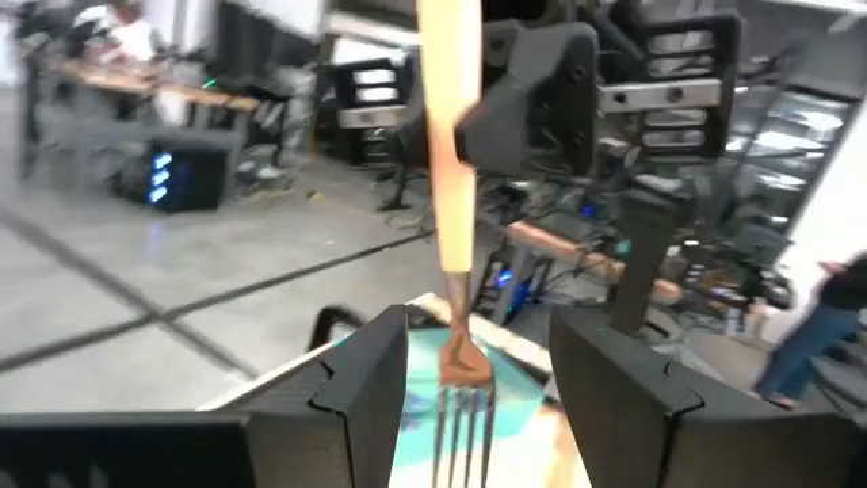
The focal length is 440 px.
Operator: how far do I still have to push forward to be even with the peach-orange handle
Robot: 5.5 centimetres along the approach axis.
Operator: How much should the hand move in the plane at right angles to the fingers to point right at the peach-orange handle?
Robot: Slide 0.7 centimetres left and 6.7 centimetres up.
